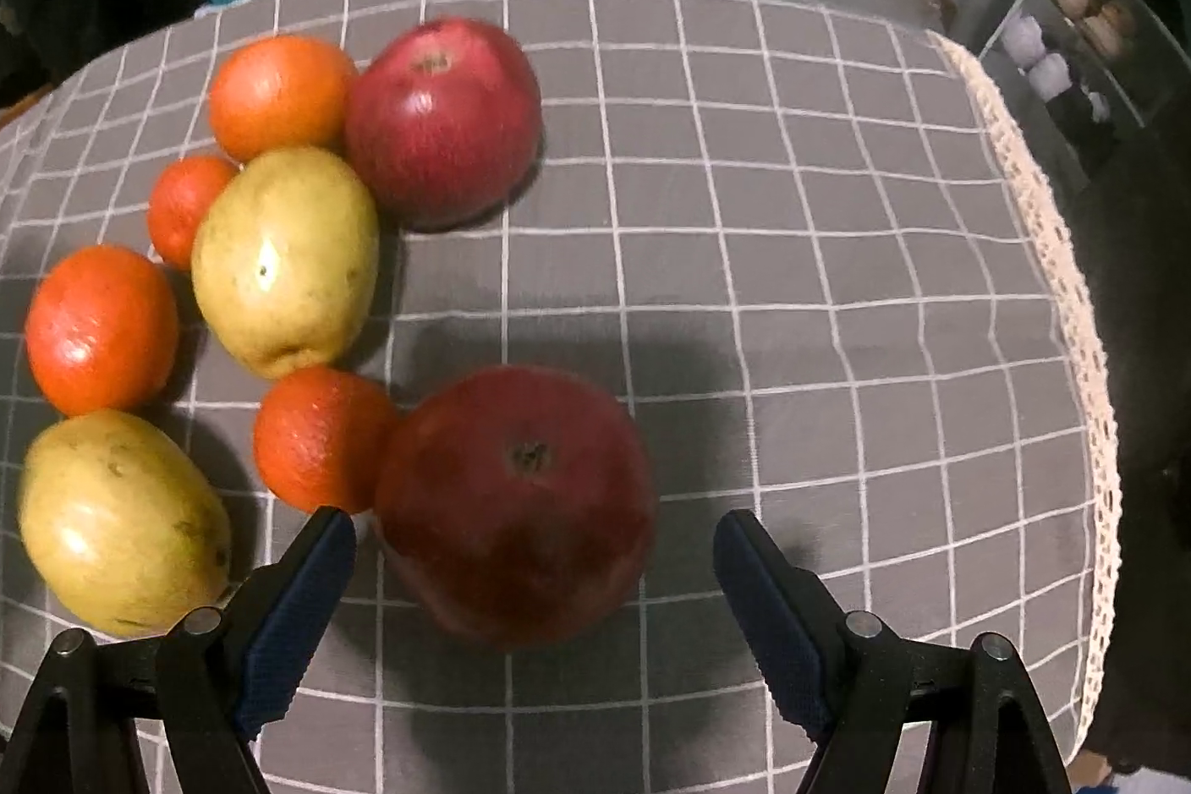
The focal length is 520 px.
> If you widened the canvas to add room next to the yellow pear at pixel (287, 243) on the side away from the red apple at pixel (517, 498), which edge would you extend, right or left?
left
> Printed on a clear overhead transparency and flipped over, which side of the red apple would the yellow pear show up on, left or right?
right
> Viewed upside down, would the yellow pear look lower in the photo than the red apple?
yes
